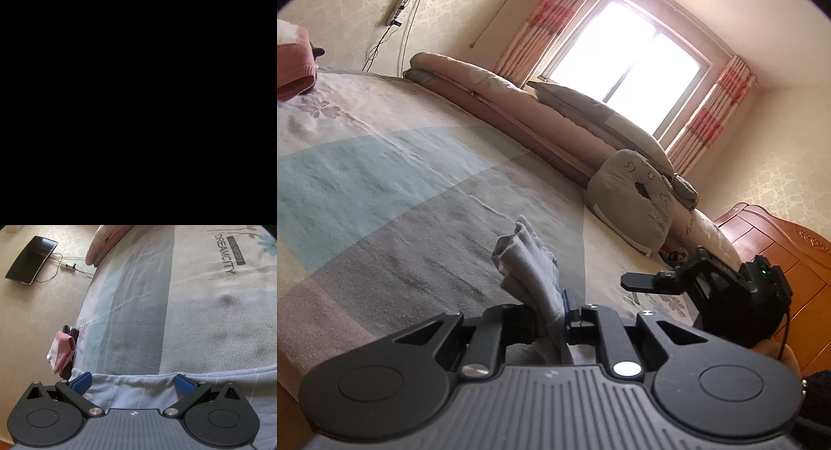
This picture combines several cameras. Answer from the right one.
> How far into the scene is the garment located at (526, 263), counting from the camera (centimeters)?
About 10.5 cm.
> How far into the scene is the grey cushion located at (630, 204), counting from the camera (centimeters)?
About 72.9 cm.
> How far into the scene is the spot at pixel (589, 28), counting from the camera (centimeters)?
About 210.4 cm.
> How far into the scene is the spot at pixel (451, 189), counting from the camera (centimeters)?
About 35.2 cm.
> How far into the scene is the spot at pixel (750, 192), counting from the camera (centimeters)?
About 167.6 cm.
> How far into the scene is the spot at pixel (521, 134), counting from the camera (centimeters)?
About 89.0 cm.
